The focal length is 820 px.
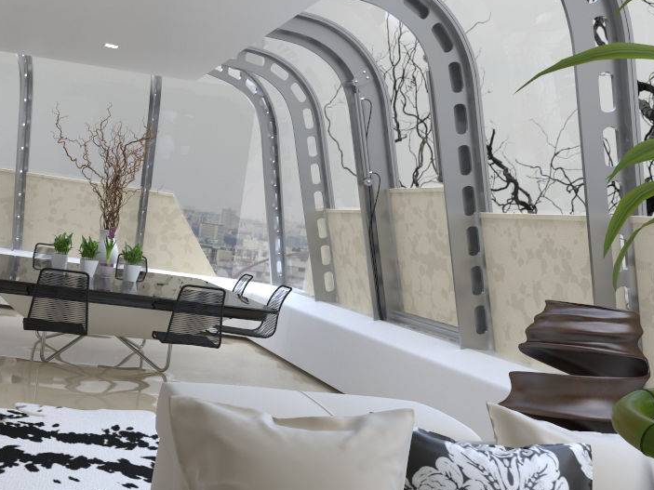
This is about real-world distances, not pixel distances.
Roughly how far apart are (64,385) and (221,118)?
16.2 ft

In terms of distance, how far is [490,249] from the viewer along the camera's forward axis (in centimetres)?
603

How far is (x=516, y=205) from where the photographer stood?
227 inches

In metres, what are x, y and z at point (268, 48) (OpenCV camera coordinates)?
(-0.60, -2.00, 8.47)

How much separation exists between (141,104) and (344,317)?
13.4 feet

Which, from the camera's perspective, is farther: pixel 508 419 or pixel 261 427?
pixel 508 419

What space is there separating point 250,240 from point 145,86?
7.71 ft

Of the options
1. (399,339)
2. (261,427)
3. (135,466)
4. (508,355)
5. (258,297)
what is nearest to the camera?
(261,427)

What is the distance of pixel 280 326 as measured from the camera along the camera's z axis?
361 inches

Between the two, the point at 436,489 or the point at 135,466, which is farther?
the point at 135,466

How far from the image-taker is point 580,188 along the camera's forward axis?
5128 millimetres

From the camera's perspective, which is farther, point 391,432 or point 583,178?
point 583,178

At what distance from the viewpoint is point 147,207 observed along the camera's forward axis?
10.4 meters

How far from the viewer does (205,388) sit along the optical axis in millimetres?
2472

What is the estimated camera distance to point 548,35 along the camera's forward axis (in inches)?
203

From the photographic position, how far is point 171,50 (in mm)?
7527

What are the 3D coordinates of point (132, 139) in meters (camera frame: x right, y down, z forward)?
(-2.43, -1.32, 10.25)

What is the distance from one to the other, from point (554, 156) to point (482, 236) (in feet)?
3.35

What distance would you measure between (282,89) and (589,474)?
23.1 feet

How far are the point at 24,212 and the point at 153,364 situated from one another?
4046 mm

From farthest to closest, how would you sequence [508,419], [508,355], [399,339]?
1. [399,339]
2. [508,355]
3. [508,419]

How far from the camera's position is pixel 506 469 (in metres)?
2.01

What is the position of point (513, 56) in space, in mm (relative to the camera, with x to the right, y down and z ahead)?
(1221, -1235, 5535)
